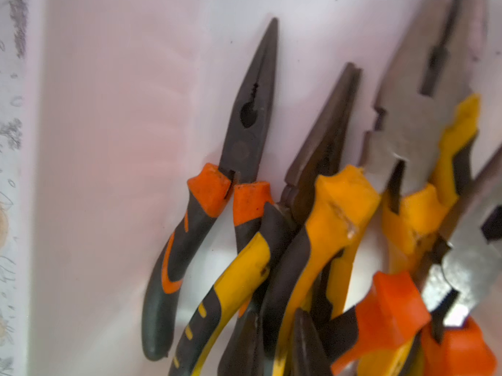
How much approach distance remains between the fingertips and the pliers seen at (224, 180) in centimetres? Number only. 3
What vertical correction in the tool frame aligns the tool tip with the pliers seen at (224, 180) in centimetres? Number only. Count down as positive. -4
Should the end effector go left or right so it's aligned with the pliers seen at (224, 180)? left
